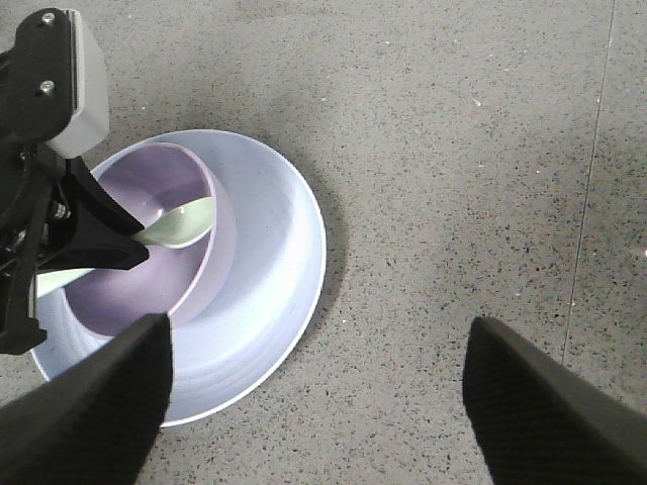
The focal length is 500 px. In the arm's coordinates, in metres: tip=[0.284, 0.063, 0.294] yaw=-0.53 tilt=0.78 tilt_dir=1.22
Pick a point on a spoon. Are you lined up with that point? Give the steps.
Spoon: at (183, 226)
Going straight down, the gripper lands at: (375, 406)
Gap right in the picture ≈ -0.127 m
Gap up in the picture ≈ 0.114 m
Picture right, in the arm's axes = (cos(yaw), sin(yaw)) = (cos(-0.53), sin(-0.53)) = (0.863, -0.506)
Picture up, in the arm's axes = (-sin(yaw), cos(yaw)) = (0.506, 0.863)
Move = gap right * picture right + gap up * picture up = -0.127 * (0.863, -0.506) + 0.114 * (0.506, 0.863) = (-0.052, 0.163) m
New position = tip + move = (0.284, 0.063) + (-0.052, 0.163) = (0.232, 0.226) m
Distance to move = sqrt((-0.052)^2 + 0.163^2) = 0.171 m
Lined up (within 0.02 m)? 0.171 >= 0.02, so no
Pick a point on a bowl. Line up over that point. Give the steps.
Bowl: at (156, 177)
Going straight down, the gripper lands at: (375, 406)
Gap right in the picture ≈ -0.161 m
Gap up in the picture ≈ 0.162 m
Picture right, in the arm's axes = (cos(yaw), sin(yaw)) = (cos(-0.53), sin(-0.53)) = (0.863, -0.506)
Picture up, in the arm's axes = (-sin(yaw), cos(yaw)) = (0.506, 0.863)
Move = gap right * picture right + gap up * picture up = -0.161 * (0.863, -0.506) + 0.162 * (0.506, 0.863) = (-0.057, 0.221) m
New position = tip + move = (0.284, 0.063) + (-0.057, 0.221) = (0.227, 0.284) m
Distance to move = sqrt((-0.057)^2 + 0.221^2) = 0.228 m
Lined up already (within 0.02 m)? 0.228 >= 0.02, so no
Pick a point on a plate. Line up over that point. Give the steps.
Plate: at (237, 343)
Going straight down, the gripper lands at: (375, 406)
Gap right in the picture ≈ -0.095 m
Gap up in the picture ≈ 0.041 m
Picture right, in the arm's axes = (cos(yaw), sin(yaw)) = (cos(-0.53), sin(-0.53)) = (0.863, -0.506)
Picture up, in the arm's axes = (-sin(yaw), cos(yaw)) = (0.506, 0.863)
Move = gap right * picture right + gap up * picture up = -0.095 * (0.863, -0.506) + 0.041 * (0.506, 0.863) = (-0.061, 0.083) m
New position = tip + move = (0.284, 0.063) + (-0.061, 0.083) = (0.223, 0.146) m
Distance to move = sqrt((-0.061)^2 + 0.083^2) = 0.103 m
Lined up already (within 0.02 m)? 0.103 >= 0.02, so no
